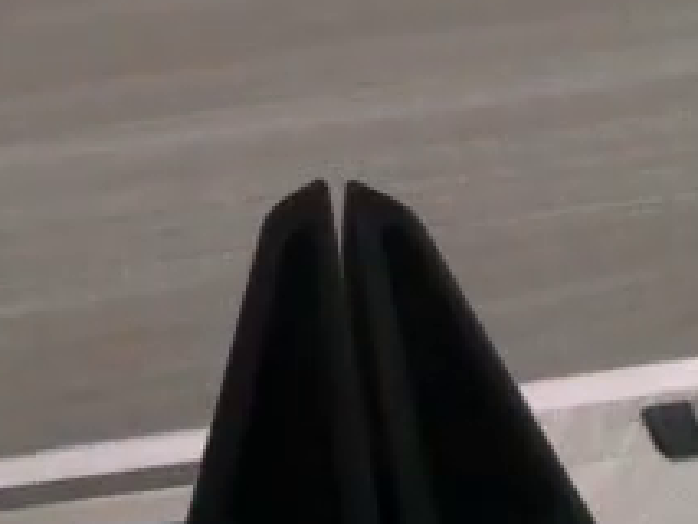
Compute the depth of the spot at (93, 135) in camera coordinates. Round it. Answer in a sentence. Seen from the camera, the spot at (93, 135) lies at a depth of 0.40 metres.
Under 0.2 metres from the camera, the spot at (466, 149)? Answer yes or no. no
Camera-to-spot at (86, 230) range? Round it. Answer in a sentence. The range from the camera to the spot at (86, 230) is 0.38 metres.
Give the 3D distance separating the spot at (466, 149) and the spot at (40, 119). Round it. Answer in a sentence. In the real scene, the spot at (466, 149) and the spot at (40, 119) are separated by 0.16 metres, point to point.
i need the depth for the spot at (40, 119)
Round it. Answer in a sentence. The camera is separated from the spot at (40, 119) by 0.41 metres.
